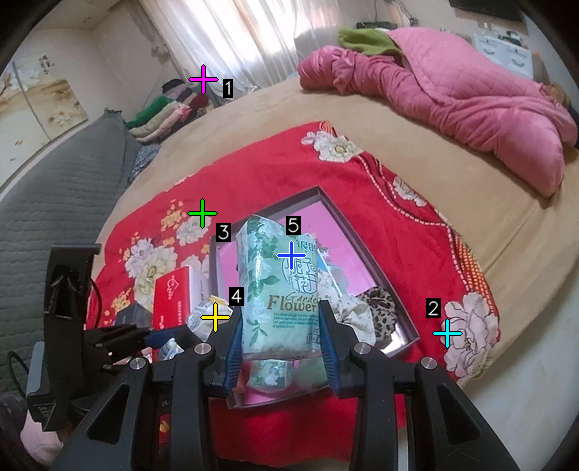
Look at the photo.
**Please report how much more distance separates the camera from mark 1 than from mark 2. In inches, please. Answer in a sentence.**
The depth of mark 1 exceeds that of mark 2 by 70.1 inches.

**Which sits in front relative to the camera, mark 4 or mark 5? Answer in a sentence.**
Of mark 4 and mark 5, nearest the camera position is mark 5.

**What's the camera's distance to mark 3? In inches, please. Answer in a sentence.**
From the lens, mark 3 is about 21.0 inches away.

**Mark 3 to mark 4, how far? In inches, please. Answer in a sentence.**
Mark 3 and mark 4 sit about 16.1 inches from each other.

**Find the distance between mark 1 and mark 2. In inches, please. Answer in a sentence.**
The actual distance between mark 1 and mark 2 is close to 117.3 inches.

